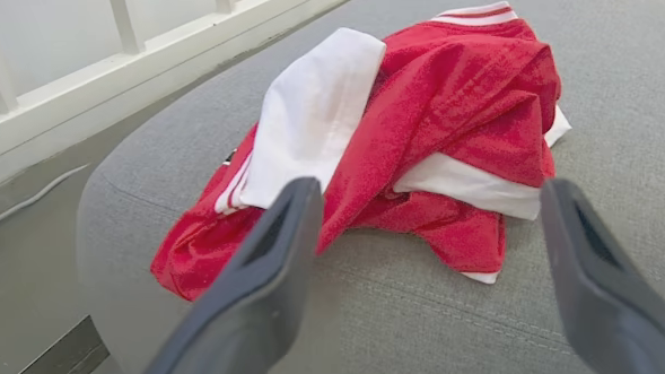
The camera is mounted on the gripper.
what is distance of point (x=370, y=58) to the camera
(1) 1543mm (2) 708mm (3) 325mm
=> 3
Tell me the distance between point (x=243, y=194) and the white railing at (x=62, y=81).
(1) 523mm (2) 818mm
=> 1
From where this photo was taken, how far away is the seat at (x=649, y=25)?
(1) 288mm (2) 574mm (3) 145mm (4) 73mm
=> 2
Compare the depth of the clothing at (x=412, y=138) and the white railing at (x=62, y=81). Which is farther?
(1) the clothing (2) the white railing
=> 2
